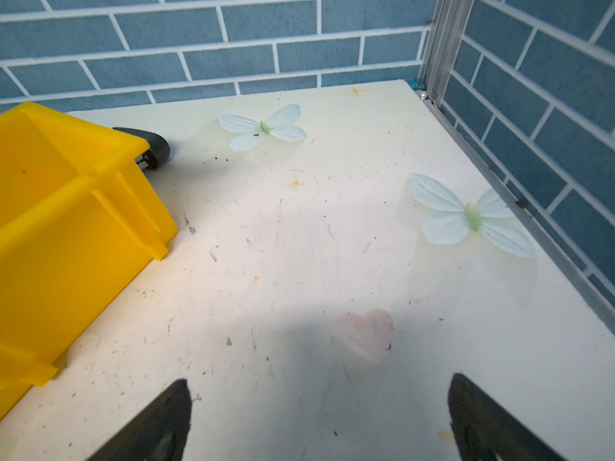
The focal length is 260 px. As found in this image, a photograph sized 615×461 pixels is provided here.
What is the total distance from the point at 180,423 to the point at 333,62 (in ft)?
1.427

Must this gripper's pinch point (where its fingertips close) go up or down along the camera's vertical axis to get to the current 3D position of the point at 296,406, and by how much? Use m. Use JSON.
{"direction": "down", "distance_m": 0.040}

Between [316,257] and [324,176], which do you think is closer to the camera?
[316,257]

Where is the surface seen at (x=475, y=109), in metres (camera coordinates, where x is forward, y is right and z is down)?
(0.352, 0.228, -0.154)

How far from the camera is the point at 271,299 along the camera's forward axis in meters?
0.186

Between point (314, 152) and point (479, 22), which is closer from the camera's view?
point (314, 152)

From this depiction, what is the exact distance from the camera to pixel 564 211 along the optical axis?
0.818ft

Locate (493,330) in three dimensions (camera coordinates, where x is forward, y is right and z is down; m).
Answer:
(0.168, 0.124, 0.063)

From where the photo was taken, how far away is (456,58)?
1.240 feet

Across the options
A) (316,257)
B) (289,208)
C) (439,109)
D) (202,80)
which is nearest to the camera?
(316,257)

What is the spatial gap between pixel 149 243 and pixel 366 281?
0.161 m

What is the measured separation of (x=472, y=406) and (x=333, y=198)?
7.48 inches

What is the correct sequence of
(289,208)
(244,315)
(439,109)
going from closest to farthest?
(244,315) < (289,208) < (439,109)

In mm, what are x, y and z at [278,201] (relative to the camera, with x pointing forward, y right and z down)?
(248, -27, -25)

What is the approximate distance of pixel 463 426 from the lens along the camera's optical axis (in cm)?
8.3

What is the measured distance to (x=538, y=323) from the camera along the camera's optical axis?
169 mm

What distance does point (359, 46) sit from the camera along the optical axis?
38.3 cm

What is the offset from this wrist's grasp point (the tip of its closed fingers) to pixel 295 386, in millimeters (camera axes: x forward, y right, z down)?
(59, -9, 33)

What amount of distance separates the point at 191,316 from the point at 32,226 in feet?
0.306

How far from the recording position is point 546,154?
0.856ft

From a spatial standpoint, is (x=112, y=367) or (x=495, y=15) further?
(x=495, y=15)

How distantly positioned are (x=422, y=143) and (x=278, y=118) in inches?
7.05

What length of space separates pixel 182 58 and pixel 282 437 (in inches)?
16.83

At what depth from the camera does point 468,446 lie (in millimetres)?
81

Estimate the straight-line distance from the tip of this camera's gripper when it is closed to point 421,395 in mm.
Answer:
91

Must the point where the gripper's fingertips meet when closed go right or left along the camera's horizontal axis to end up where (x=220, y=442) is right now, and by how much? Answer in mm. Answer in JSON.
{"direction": "left", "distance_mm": 48}

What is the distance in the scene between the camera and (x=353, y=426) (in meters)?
0.138
